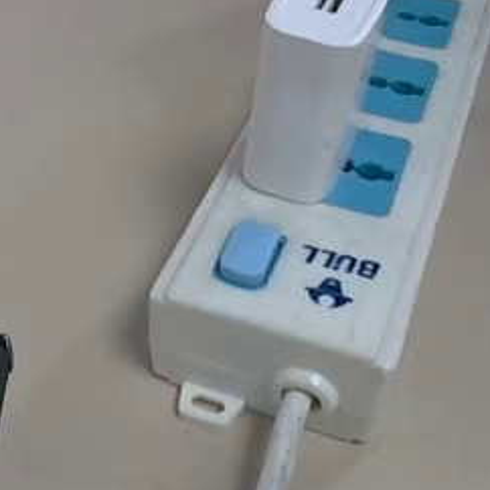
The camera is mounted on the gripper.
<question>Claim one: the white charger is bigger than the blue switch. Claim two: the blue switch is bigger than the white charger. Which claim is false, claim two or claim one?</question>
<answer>Claim two</answer>
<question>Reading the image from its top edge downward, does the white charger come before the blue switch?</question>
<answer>Yes</answer>
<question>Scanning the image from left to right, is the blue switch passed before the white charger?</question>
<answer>Yes</answer>
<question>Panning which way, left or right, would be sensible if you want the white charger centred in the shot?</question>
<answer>Right</answer>
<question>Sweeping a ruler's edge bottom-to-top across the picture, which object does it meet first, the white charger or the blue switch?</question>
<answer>The blue switch</answer>
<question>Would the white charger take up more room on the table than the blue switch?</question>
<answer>Yes</answer>
